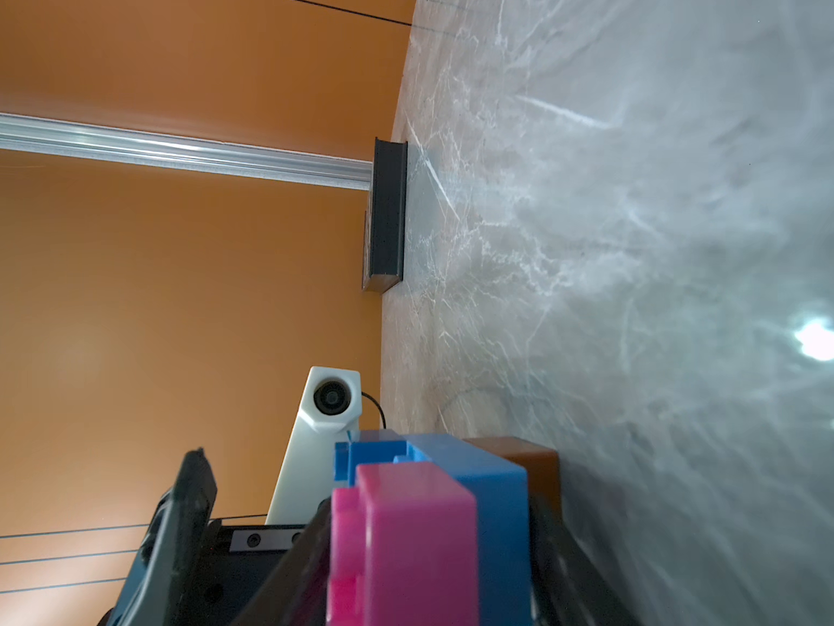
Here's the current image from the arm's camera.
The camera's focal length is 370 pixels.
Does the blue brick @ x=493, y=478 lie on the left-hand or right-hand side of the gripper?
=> right
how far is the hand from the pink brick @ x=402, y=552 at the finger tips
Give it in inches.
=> 1.4 inches
